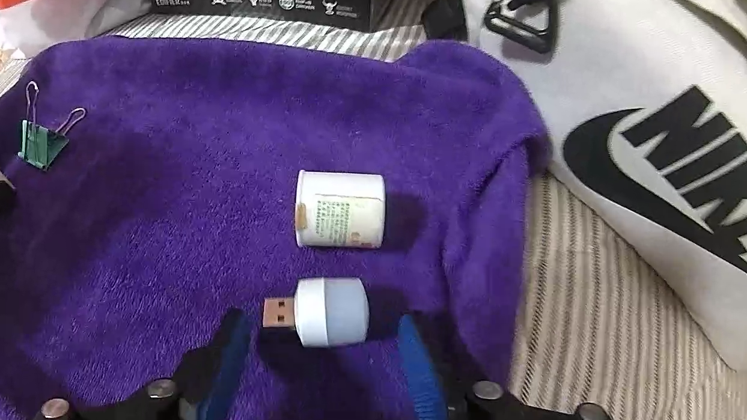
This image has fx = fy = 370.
[request] Hey, quick question: would the small white tape roll @ 339,209 be too wide for the gripper if the fingers open to 2 inches? (Y/N)
[reply] N.
[request] Which direction in the image, down or up, should the small white tape roll @ 339,209 be moved toward the green binder clip @ 41,144?
[reply] Up.
[request] is the green binder clip @ 41,144 left or right of the small white tape roll @ 339,209 in this picture?
[reply] Left.
